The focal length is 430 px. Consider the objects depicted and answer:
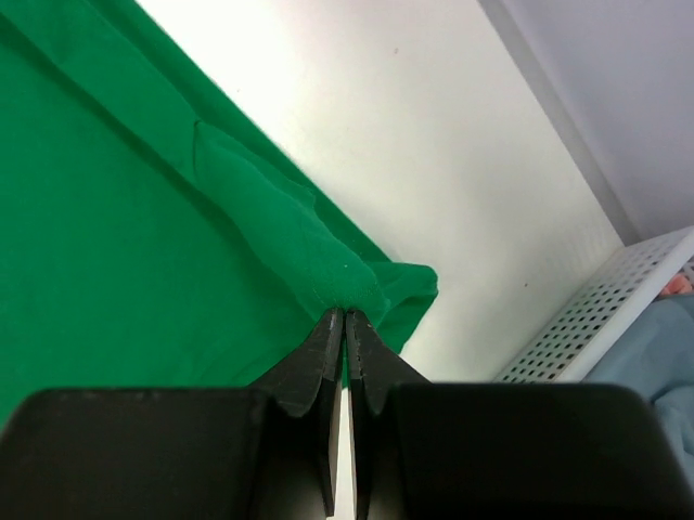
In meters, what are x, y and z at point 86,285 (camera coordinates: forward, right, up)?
(0.288, -0.175, -0.019)

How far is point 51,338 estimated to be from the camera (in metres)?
0.284

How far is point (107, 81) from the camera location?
28.0cm

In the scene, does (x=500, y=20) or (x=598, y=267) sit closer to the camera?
(x=500, y=20)

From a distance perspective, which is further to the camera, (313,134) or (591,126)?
(591,126)

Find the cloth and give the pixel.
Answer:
(272, 217)

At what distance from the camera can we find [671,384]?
30.8cm

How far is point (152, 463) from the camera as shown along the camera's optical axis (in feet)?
0.098

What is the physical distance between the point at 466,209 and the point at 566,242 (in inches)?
4.33

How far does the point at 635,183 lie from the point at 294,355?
432mm

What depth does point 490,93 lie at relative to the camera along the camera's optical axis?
1.213 feet

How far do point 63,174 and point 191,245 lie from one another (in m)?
0.094

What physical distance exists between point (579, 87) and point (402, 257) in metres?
0.228

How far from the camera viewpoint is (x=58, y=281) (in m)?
0.284

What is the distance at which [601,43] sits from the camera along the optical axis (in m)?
0.343

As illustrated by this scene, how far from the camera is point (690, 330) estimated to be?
31.8 centimetres

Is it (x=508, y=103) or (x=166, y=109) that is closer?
(x=166, y=109)

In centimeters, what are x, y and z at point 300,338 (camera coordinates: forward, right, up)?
(32.4, -3.2, -6.1)
